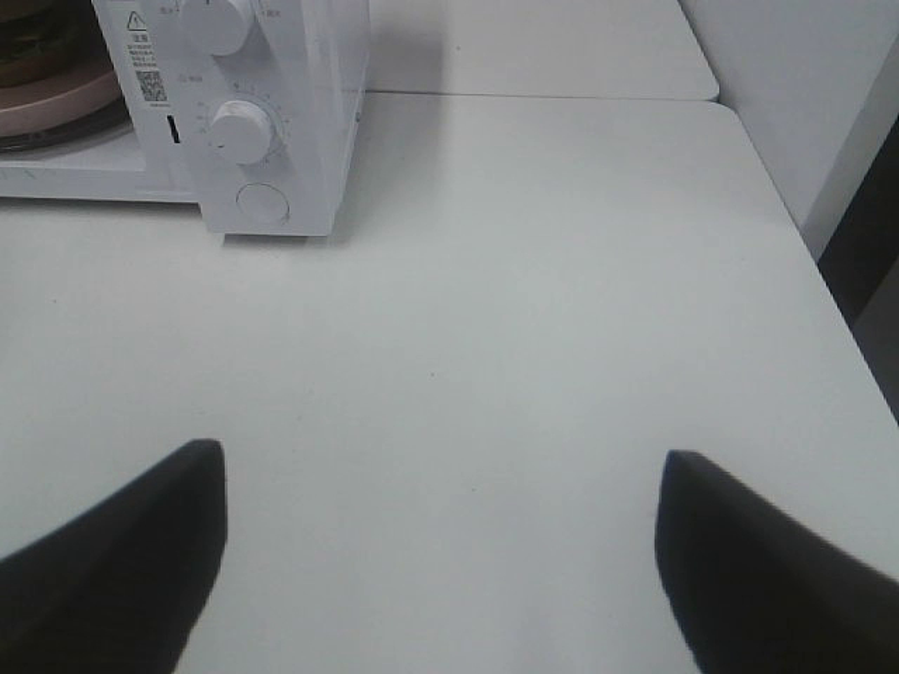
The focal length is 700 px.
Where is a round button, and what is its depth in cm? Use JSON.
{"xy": [263, 204], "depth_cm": 50.0}
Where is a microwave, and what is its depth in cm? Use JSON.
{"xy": [214, 104], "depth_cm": 44.5}
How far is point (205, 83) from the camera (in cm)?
43.5
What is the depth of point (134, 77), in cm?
43.5
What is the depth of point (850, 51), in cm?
50.4
